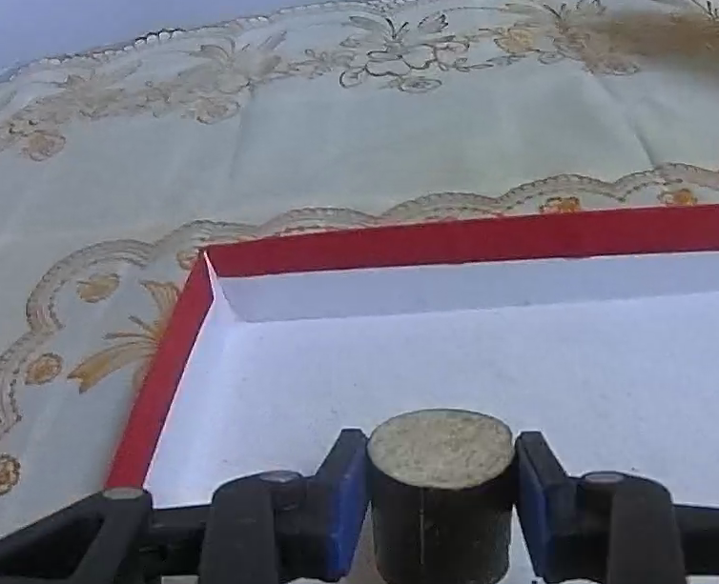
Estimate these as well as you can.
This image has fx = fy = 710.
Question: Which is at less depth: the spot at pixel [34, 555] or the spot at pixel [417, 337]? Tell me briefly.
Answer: The spot at pixel [34, 555] is the nearer one.

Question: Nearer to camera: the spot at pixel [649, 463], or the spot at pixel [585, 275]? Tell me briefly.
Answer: It's the spot at pixel [649, 463].

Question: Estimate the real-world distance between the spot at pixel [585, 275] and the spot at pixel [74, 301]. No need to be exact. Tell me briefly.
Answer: I get 210 millimeters.

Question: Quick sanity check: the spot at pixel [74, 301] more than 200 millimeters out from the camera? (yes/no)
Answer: yes

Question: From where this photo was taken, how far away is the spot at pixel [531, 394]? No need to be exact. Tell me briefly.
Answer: 214 millimeters, roughly.

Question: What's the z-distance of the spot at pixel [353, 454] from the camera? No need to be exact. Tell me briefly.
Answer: The depth is 131 millimeters.

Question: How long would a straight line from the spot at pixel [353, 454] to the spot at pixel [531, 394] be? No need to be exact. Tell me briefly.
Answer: They're about 99 millimeters apart.

